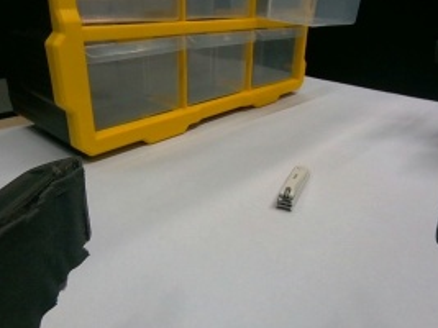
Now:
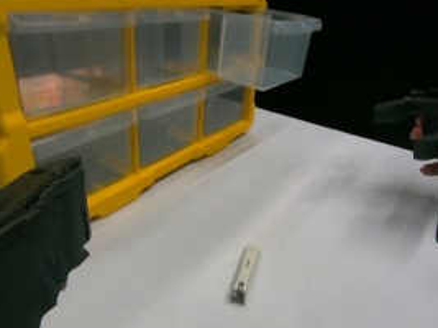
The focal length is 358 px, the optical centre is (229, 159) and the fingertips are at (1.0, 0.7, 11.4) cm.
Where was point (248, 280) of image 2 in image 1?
[295, 188]
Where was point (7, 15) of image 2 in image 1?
out of view
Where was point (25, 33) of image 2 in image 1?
out of view
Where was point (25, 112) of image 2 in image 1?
[80, 14]
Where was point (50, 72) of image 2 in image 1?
out of view
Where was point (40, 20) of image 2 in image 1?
out of view
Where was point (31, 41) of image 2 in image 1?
out of view
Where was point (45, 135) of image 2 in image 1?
[98, 42]
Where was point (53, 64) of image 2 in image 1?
out of view
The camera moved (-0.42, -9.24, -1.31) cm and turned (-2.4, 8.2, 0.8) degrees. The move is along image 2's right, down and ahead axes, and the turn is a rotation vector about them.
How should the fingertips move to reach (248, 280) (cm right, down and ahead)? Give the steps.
Same point in image 1: (295, 188)
Lens distortion: small
Corrected for the turn = (295, 188) rotated by (2.4, -8.2, -0.8) degrees = (243, 172)
Shift in y = 172 - 280 = -108 px
Pixels from centre = 172 - 159 = 13 px
Depth = (focal length · move down - pixels from centre · move ahead) / shift = (358 · (-9.24) - 13 · (-1.31)) / (-108) = (-3307.92 - (-17.03)) / (-108) = -3290.89 / (-108) = 30.5 cm
Right of the camera = (x - centre x) · depth / focal length = (248 - 229) · 30.5 / 358 = 1.6 cm
Down from the camera = (y - centre y) · depth / focal length = (280 - 159) · 30.5 / 358 = 10.3 cm
Offset = (right, down, depth) - fingertips = (1.6, 10.3, 30.5) - (1.0, 0.7, 11.4) = (0.6, 9.6, 19.1) cm
Between the fingers? no
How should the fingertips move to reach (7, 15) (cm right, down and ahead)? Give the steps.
Same point in image 1: out of view, so can't triangulate
Depth by eye ≈ 24.4 cm
Right of the camera ≈ -15.4 cm
Down from the camera ≈ -10.0 cm
Offset = (right, down, depth) - fingertips = (-15.4, -10.0, 24.4) - (1.0, 0.7, 11.4) = (-16.4, -10.7, 13.0) cm
Between the fingers? no
